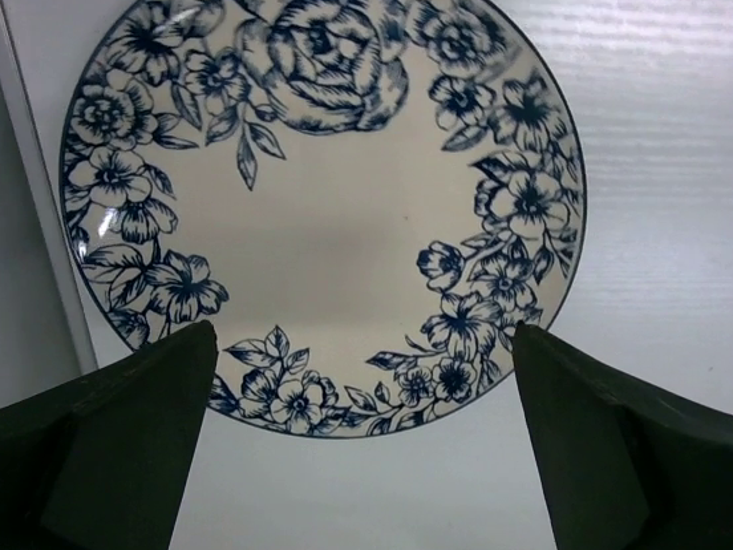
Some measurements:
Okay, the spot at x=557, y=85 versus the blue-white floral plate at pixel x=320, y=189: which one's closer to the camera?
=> spot at x=557, y=85
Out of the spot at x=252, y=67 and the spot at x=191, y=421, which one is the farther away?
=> spot at x=252, y=67
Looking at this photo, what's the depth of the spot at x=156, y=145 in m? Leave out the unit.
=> 0.219
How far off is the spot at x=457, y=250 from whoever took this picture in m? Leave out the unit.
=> 0.235
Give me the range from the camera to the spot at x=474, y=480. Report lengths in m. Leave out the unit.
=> 0.305
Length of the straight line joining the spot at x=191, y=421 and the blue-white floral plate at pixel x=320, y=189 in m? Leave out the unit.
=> 0.122
